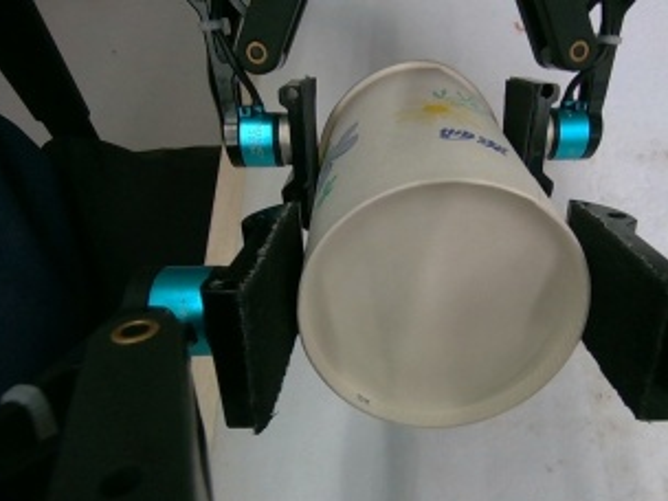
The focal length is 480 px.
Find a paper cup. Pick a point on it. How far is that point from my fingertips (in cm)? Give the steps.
Where the fingertips would meet: pixel (433, 290), depth ~ 11.2 cm
Paper cup: pixel (444, 286), depth ~ 8.2 cm
Ahead = object depth - fingertip depth = 8.2 - 11.2 = -3.0 cm
Right of the fingertips ~ 0.0 cm
Down from the fingertips ~ -0.2 cm
Distance = sqrt(ahead**2 + right**2 + down**2) = sqrt((-3.0)**2 + 0.0**2 + (-0.2)**2) = 3.0 cm
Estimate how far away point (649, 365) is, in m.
0.08
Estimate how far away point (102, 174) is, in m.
0.33
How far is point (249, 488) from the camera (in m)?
0.16
